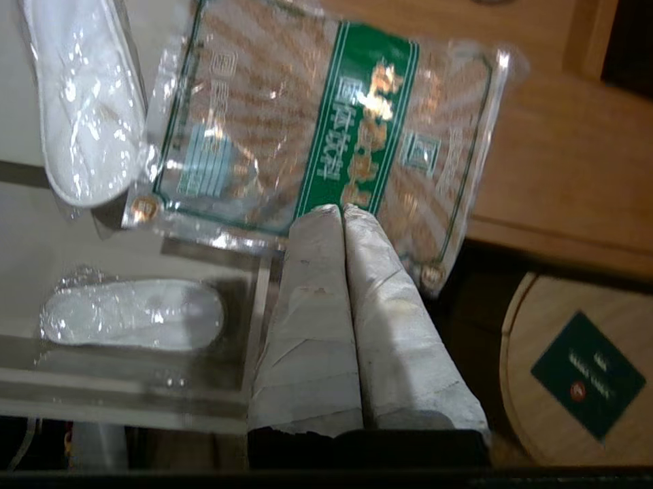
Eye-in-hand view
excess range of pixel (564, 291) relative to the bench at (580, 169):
10.3 inches
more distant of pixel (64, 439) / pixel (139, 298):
Pixel (64, 439)
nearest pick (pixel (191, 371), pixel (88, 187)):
Pixel (88, 187)
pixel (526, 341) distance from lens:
27.9 inches
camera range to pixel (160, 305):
26.0 inches
